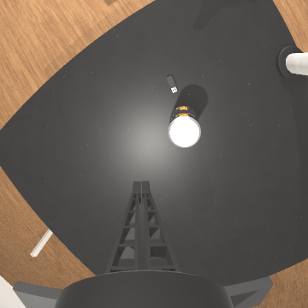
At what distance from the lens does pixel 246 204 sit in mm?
597

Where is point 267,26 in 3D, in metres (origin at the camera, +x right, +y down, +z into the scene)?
(0.283, -0.309, 0.400)

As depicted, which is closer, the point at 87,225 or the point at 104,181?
the point at 104,181

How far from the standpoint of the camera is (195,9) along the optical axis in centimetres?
41.0

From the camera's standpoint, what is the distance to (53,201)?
2.254 ft

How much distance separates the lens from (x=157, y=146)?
55.8 centimetres

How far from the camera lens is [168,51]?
1.507ft

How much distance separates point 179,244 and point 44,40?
155.1 cm

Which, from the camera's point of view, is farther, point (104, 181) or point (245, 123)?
point (104, 181)

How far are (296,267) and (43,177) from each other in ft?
8.828

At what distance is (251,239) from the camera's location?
65.0 centimetres

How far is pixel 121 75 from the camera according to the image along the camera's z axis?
0.493 metres

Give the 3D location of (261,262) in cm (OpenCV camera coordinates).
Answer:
(43.9, 43.6, 69.6)

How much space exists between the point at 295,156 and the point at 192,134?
1.165 ft

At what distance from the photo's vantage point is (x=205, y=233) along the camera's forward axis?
658 mm

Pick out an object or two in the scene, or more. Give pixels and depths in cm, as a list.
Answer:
- USB stick [171,84]: 48.1 cm
- can [184,128]: 40.4 cm

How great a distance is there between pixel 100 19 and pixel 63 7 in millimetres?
315
